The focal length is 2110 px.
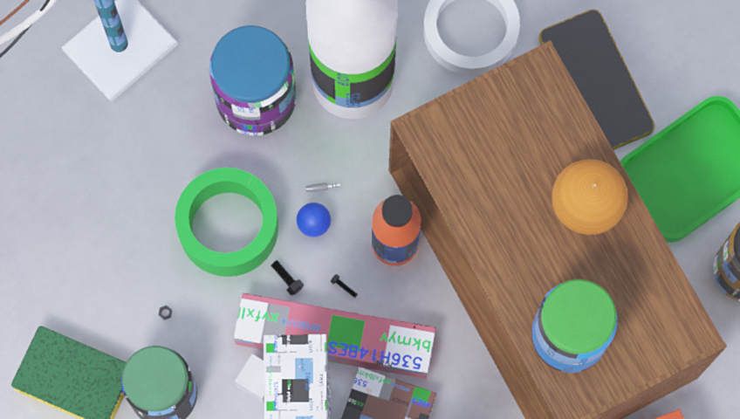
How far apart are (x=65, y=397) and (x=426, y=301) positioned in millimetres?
382

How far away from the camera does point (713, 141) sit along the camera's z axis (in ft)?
7.32

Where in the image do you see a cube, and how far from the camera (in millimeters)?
(252, 378), 2137 millimeters

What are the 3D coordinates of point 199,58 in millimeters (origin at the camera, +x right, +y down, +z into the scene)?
(-182, -161, 2255)

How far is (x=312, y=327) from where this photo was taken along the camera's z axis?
84.46 inches

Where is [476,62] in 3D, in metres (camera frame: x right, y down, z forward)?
(0.112, -0.155, 2.229)

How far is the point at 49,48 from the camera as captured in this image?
2257 millimetres

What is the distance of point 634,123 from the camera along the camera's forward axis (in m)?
2.23

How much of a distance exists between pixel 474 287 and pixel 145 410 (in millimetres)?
367

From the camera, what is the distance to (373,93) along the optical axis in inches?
85.43

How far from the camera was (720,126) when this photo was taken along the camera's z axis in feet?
7.33

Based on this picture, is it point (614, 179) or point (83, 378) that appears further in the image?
point (83, 378)

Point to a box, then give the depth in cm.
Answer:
(342, 333), 214.4 cm

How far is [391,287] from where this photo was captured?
2194 millimetres

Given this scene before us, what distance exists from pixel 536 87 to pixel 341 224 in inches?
11.01

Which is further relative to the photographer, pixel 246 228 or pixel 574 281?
pixel 246 228

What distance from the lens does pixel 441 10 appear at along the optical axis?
2.27 metres

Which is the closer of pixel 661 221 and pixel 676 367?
pixel 676 367

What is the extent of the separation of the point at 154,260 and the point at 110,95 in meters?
0.18
